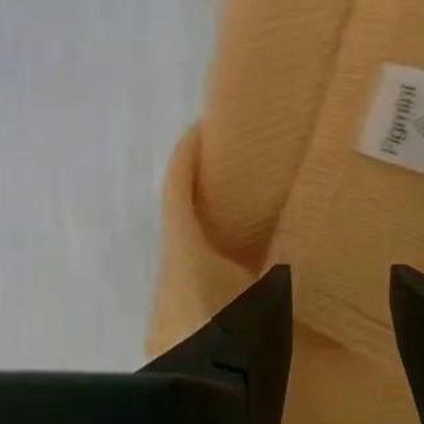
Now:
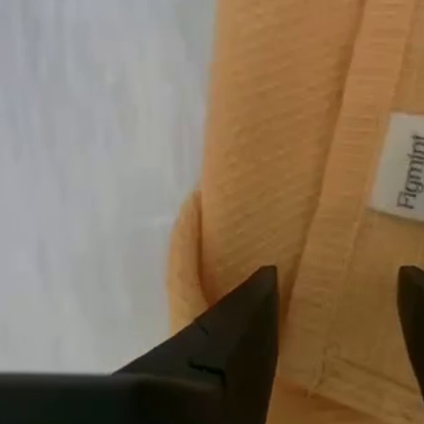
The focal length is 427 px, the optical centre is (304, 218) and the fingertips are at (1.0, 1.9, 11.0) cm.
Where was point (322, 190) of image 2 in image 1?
[314, 133]
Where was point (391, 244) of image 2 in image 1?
[373, 186]
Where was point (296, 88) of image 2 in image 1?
[298, 33]
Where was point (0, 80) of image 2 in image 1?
[22, 19]
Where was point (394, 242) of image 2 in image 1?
[375, 184]
